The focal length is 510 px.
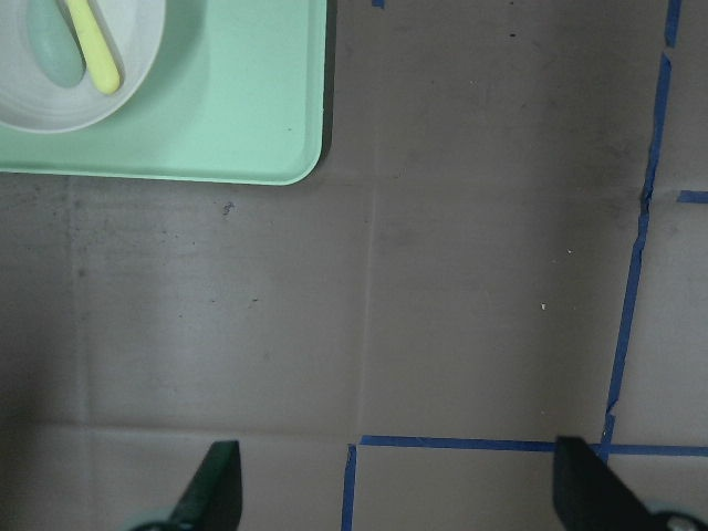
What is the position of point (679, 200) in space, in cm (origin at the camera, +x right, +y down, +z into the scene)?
(27.6, -5.7, 43.6)

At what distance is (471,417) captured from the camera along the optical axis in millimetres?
471

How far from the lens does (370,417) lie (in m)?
0.468

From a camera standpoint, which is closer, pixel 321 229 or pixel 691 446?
pixel 321 229

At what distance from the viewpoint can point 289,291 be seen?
44.3 cm

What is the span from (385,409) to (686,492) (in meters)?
0.306

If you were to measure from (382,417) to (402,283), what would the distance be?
0.126m

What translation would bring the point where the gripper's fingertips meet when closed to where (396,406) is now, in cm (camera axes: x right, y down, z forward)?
(2.5, 6.9, 30.6)

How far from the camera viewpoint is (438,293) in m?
0.447

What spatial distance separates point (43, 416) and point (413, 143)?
15.95 inches

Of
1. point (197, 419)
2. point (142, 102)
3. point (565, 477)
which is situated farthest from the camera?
point (197, 419)

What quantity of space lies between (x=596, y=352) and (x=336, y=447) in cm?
25.1

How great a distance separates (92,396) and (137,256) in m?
0.137

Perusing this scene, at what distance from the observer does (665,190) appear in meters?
0.434

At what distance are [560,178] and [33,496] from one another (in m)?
0.553

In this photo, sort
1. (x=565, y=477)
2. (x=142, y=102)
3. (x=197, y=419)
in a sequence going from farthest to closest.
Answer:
(x=197, y=419)
(x=142, y=102)
(x=565, y=477)

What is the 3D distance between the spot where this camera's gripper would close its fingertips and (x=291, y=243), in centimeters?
29.3

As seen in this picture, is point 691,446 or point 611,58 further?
point 691,446

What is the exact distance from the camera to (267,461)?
0.474m

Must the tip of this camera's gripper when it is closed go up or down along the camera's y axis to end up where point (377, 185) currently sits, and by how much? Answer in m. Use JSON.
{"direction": "up", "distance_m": 0.126}

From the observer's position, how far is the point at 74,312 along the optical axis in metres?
0.441

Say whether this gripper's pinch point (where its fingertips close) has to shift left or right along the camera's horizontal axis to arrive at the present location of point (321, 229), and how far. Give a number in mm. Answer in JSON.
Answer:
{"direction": "left", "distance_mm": 41}

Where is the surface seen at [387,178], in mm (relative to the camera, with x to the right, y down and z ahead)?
(27, -74, 427)

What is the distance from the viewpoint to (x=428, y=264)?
44.2cm

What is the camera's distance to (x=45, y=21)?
39.5 cm

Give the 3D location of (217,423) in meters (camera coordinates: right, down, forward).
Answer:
(-0.125, 0.141, 0.465)

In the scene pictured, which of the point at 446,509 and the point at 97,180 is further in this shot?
the point at 446,509
